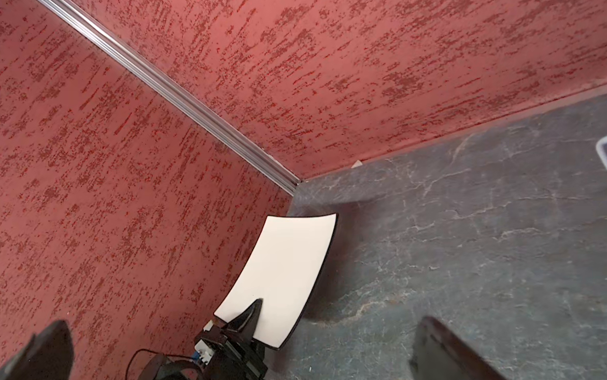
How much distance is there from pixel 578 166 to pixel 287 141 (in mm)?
519

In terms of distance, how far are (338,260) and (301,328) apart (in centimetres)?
12.6

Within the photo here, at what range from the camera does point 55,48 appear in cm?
64.5

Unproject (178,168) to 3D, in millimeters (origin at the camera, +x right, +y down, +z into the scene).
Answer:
(-297, -48, 787)

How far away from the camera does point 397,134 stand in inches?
27.10

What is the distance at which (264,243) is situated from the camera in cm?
70.4

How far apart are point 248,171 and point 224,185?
80 mm

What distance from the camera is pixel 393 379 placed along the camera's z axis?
0.48 meters

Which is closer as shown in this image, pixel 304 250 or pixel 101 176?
pixel 304 250

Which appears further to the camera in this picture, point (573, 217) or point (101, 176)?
point (101, 176)

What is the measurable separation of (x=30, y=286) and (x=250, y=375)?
0.42 metres

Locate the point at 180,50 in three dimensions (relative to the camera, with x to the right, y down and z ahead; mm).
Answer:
(-257, -274, 673)

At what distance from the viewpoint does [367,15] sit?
0.49m

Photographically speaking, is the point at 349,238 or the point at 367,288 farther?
the point at 349,238

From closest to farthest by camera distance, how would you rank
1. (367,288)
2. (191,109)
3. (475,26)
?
(475,26) < (367,288) < (191,109)

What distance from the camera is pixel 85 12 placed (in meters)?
0.67

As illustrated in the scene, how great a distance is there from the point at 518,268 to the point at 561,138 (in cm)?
16.2

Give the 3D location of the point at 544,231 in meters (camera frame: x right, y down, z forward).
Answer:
(0.253, 0.037, 0.444)

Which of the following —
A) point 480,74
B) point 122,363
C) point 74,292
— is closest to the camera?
point 480,74

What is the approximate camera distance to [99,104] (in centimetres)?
69.1

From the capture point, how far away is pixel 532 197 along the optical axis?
18.66 inches

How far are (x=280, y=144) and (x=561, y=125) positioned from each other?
518 mm

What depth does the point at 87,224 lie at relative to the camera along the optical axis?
65.2 cm
